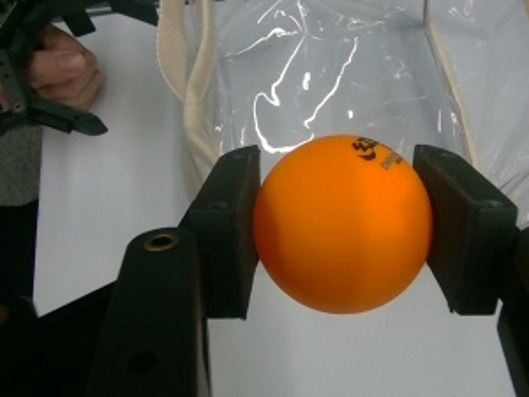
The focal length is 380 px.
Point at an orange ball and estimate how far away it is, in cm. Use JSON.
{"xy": [342, 214], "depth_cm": 8.4}
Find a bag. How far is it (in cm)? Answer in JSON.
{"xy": [408, 60], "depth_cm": 38.2}
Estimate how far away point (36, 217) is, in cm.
45.3
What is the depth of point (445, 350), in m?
0.30
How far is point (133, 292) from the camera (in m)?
0.06
